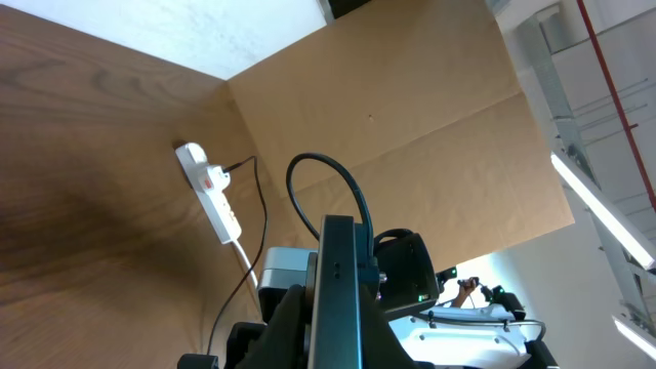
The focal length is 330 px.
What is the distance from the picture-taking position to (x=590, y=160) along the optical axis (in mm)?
2649

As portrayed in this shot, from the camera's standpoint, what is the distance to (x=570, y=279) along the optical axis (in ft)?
10.079

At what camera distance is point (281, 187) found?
1056mm

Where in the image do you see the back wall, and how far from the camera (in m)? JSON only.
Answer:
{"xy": [410, 124], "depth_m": 0.959}

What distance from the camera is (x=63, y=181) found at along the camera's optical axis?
15.47 inches

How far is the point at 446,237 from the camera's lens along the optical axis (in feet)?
3.214

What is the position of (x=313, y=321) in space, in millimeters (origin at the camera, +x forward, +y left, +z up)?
(68, 4, -28)

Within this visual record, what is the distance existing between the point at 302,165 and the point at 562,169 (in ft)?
8.905

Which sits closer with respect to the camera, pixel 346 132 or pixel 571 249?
pixel 346 132

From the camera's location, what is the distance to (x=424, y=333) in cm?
33.2

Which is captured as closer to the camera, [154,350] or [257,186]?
[154,350]

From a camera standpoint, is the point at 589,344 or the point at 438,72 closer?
the point at 438,72

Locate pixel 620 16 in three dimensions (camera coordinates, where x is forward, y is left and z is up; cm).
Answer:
(231.4, -203.1, 117.8)

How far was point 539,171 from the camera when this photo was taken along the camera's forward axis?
3.001ft

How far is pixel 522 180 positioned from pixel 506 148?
0.335 ft

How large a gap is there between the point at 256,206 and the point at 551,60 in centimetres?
279.9

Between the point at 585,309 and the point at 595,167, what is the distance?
4.574 ft

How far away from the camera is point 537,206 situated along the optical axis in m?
0.927
